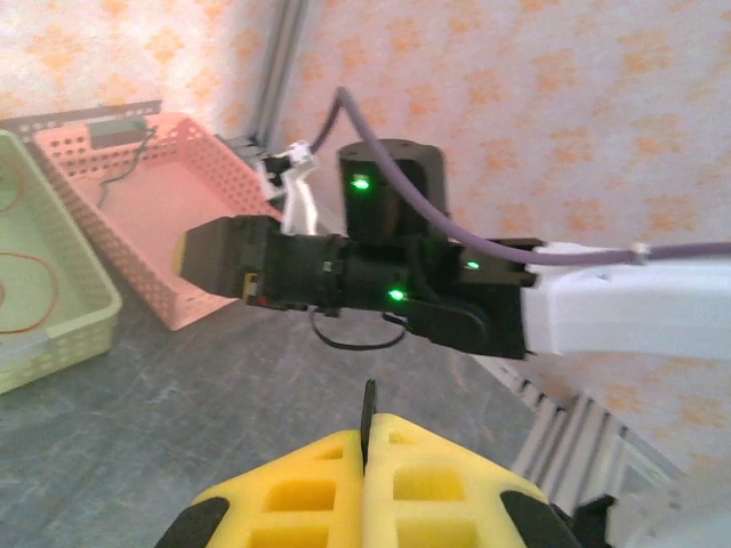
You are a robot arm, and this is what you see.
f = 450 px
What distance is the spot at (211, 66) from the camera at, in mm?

Roughly 701mm.

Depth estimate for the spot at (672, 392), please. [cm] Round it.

Roughly 61cm.

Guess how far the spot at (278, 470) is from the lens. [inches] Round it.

Roughly 3in.

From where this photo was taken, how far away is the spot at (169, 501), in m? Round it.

Roughly 0.39m.

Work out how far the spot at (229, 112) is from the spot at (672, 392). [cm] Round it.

Roughly 82cm.

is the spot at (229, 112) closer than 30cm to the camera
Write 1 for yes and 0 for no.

0

